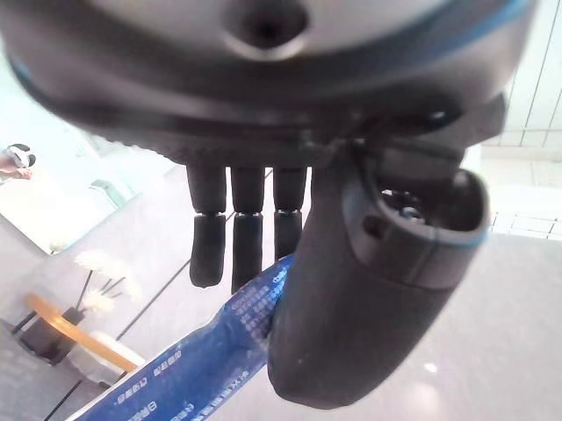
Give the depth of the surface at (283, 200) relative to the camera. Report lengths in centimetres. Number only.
13.6

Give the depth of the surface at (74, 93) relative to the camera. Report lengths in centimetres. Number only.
5.0

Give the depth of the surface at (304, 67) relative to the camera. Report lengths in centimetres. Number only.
4.5

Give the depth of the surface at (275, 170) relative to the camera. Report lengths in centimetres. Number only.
12.9

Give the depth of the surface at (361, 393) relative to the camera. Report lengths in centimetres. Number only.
7.6

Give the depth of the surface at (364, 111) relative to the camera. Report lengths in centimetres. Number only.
4.9

